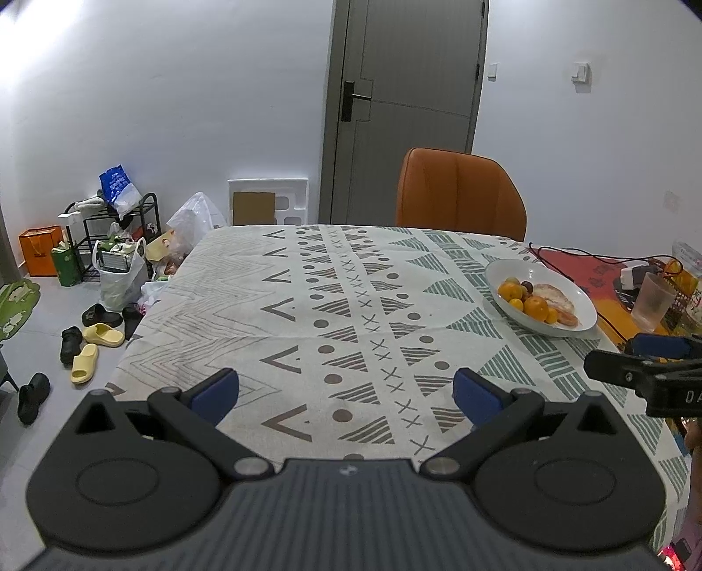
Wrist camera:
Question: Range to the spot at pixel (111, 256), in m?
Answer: The spot at pixel (111, 256) sits about 1.39 metres away.

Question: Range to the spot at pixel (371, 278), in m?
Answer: The spot at pixel (371, 278) sits about 0.50 metres away.

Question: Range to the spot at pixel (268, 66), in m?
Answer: The spot at pixel (268, 66) sits about 1.39 metres away.

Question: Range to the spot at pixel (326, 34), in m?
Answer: The spot at pixel (326, 34) sits about 1.33 metres away.

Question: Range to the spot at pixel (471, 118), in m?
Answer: The spot at pixel (471, 118) sits about 1.66 metres away.

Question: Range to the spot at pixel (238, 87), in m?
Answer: The spot at pixel (238, 87) sits about 1.43 metres away.

